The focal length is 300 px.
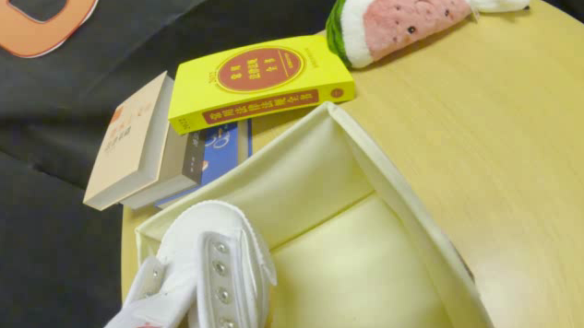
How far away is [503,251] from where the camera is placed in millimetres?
219

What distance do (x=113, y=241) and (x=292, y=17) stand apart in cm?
84.7

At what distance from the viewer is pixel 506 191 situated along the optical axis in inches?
9.94

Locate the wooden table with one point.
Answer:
(535, 157)

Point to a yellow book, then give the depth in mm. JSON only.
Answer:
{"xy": [258, 83], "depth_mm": 409}

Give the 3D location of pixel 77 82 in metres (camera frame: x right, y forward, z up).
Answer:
(-0.487, 0.546, 0.255)

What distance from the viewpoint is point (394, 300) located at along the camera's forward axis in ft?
0.777

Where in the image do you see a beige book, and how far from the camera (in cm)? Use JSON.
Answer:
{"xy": [134, 143], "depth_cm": 41.0}

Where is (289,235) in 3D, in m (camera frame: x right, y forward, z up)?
(-0.002, 0.313, -0.088)

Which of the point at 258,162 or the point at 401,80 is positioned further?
the point at 401,80

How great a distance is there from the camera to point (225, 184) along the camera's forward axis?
0.212 metres

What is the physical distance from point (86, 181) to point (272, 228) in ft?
2.408

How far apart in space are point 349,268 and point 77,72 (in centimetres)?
71.6

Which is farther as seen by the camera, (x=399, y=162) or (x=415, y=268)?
(x=399, y=162)

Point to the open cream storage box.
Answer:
(443, 266)

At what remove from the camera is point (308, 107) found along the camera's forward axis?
45.0cm

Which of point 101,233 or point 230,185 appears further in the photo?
point 101,233

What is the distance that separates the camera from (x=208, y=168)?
41.7cm

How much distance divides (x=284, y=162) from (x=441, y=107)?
0.877ft

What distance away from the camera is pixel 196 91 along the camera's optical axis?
422mm

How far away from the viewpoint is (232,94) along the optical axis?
402mm

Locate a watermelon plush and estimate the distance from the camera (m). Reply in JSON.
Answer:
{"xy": [392, 14], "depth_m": 0.367}

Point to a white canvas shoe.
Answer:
(220, 287)
